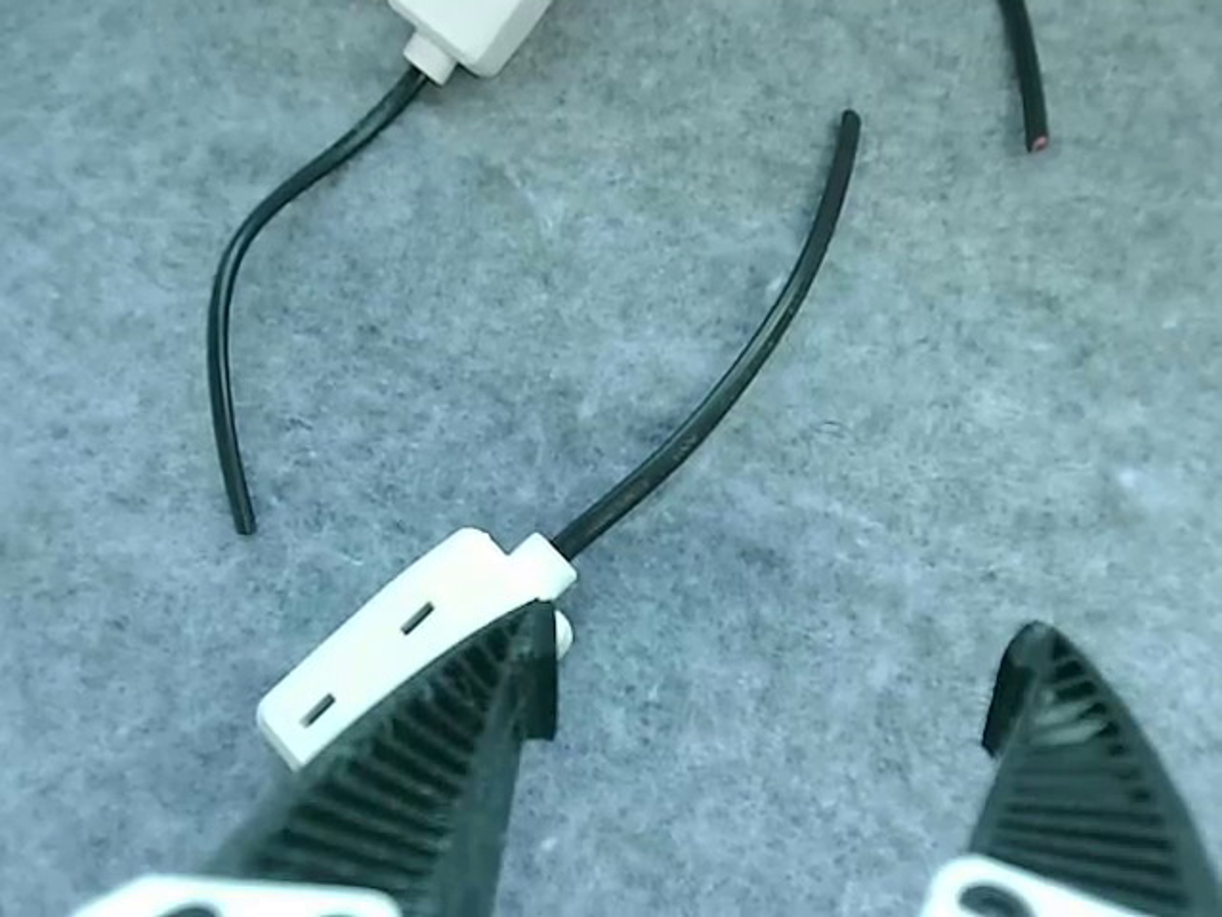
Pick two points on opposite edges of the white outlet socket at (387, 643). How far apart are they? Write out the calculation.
True size ≈ 5.7 cm
Edges: (261, 729), (544, 538)
Size in the image = √((544 - 261)² + (729 - 538)²) = 341 px
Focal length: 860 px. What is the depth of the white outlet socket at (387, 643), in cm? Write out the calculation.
Distance from the camera = focal length · true size / size in the image = 860 · 5.7 / 341 = 14.4 cm
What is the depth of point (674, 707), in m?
0.16
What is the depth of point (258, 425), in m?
0.19
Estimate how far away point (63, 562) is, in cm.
17.8
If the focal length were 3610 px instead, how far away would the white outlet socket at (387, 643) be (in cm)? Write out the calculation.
Distance from the camera = focal length · true size / size in the image = 3610 · 5.7 / 341 = 60.3 cm
